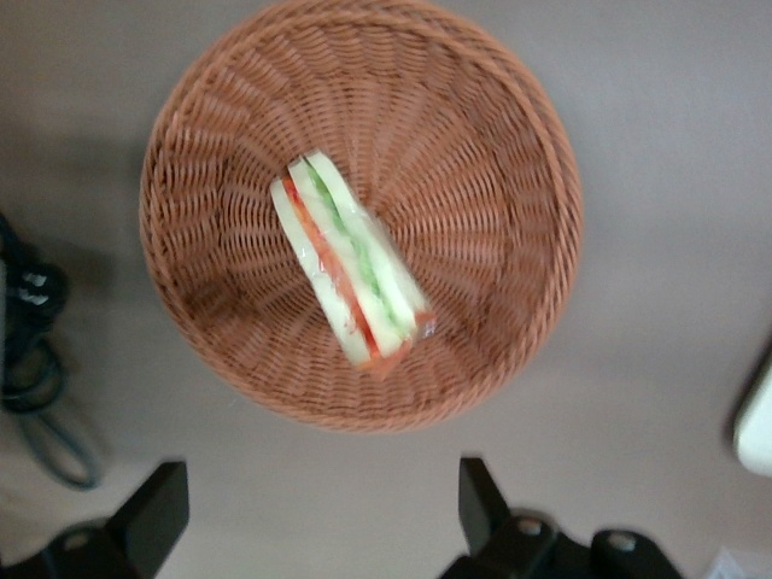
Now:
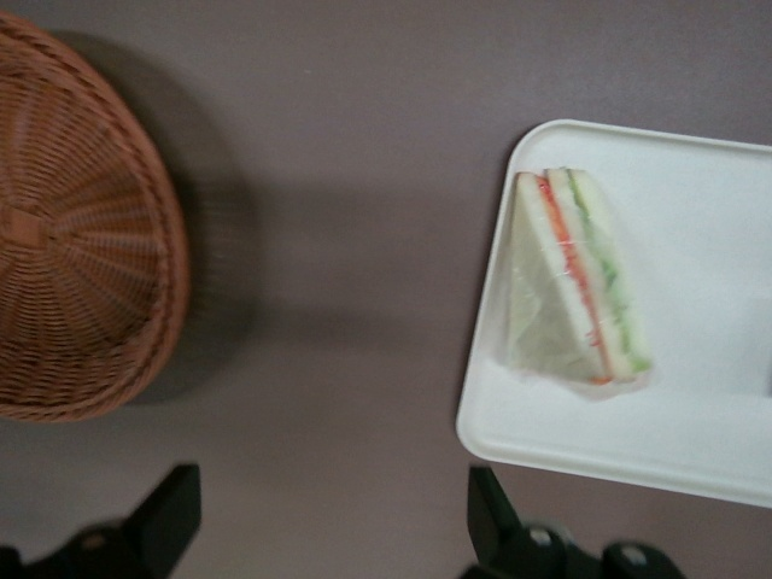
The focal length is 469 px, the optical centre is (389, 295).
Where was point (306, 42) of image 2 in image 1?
[707, 66]
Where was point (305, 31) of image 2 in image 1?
[709, 55]
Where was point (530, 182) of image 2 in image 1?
out of view
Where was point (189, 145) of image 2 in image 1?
hidden
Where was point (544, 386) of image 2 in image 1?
out of view
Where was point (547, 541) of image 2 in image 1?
on the gripper
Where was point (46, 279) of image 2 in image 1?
hidden
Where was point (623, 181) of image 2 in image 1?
out of view
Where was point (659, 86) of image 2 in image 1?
out of view
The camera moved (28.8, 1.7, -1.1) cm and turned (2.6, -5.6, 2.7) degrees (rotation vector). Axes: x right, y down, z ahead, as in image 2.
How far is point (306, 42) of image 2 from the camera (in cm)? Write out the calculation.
In image 1: (707, 66)
Lens distortion: small
Corrected for the turn = (707, 66) rotated by (-2.6, 5.6, -2.7) degrees = (759, 60)
Parallax in x = 759 − 306 = 453 px
Pixels from centre = 759 − 389 = 370 px
Depth = (focal length × move right − pixels from centre × move ahead) / parallax = (469 × 28.8 − 370 × (-1.1)) / 453 = (13507.2 − (-407)) / 453 = 13914.2 / 453 = 30.7 cm
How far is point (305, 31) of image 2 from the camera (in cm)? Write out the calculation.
In image 1: (709, 55)
Lens distortion: small
Corrected for the turn = (709, 55) rotated by (-2.6, 5.6, -2.7) degrees = (760, 48)
Parallax in x = 760 − 305 = 455 px
Pixels from centre = 760 − 389 = 371 px
Depth = (focal length × move right − pixels from centre × move ahead) / parallax = (469 × 28.8 − 371 × (-1.1)) / 455 = (13507.2 − (-408.1)) / 455 = 13915.3 / 455 = 30.6 cm
